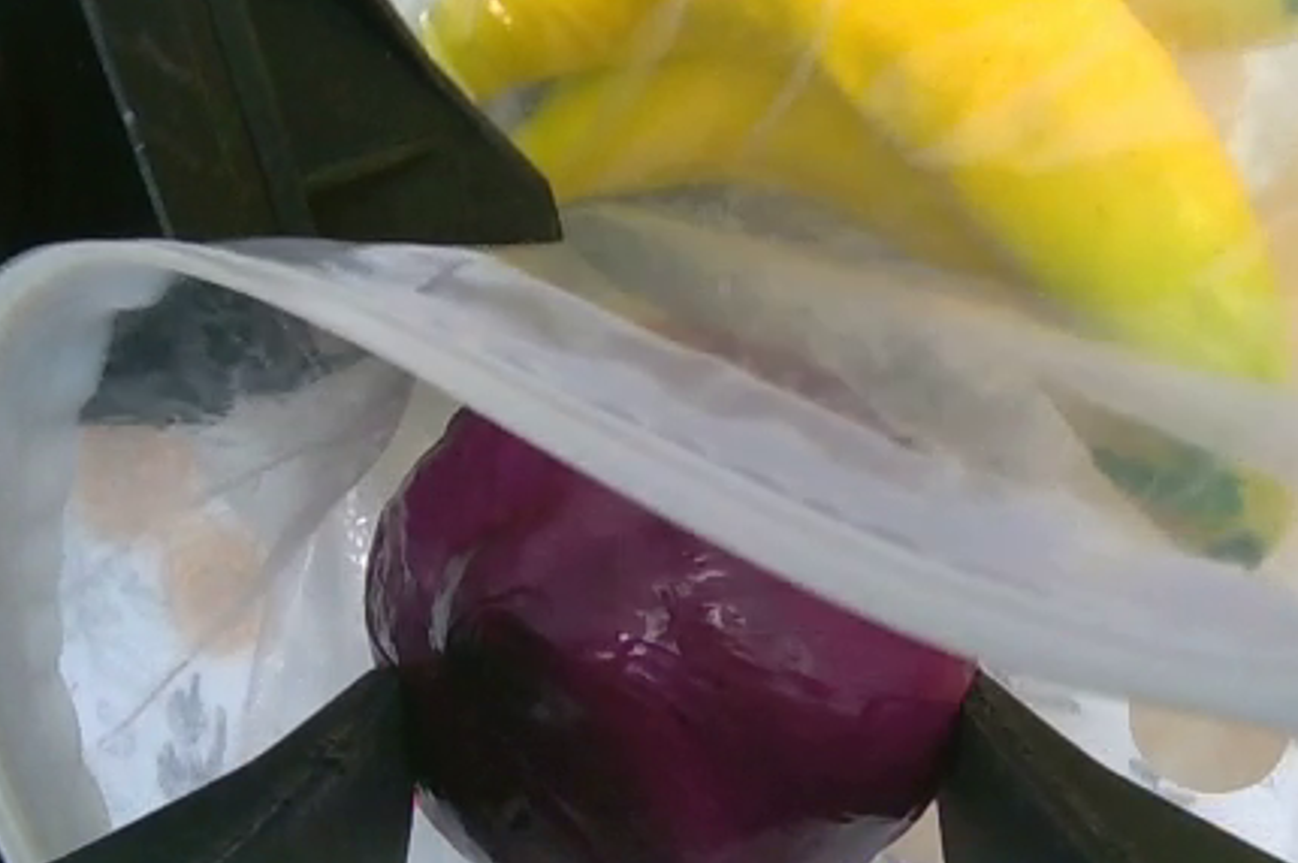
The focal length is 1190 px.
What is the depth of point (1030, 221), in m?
0.174
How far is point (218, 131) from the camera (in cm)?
12.8
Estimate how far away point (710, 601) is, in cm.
11.8
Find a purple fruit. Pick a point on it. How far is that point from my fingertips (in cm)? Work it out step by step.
Where the fingertips would meet: at (684, 700), depth ≈ 14.9 cm
Purple fruit: at (665, 737), depth ≈ 11.8 cm
Forward = object depth − fingertip depth = 11.8 − 14.9 = -3.1 cm
Right of the fingertips ≈ -0.2 cm
Down from the fingertips ≈ 0.0 cm
Straight-line distance = √(forward² + right² + down²) = √((-3.1)² + (-0.2)² + 0.0²) = 3.1 cm
